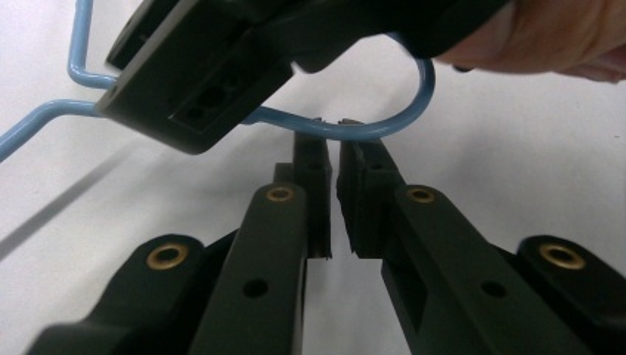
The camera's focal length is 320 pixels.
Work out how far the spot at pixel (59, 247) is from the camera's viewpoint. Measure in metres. 0.091
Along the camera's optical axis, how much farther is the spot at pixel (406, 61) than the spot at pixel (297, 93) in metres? 0.032
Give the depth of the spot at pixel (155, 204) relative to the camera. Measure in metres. 0.104
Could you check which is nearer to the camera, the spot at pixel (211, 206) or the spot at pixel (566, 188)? spot at pixel (211, 206)
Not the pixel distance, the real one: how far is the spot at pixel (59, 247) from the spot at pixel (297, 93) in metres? 0.102
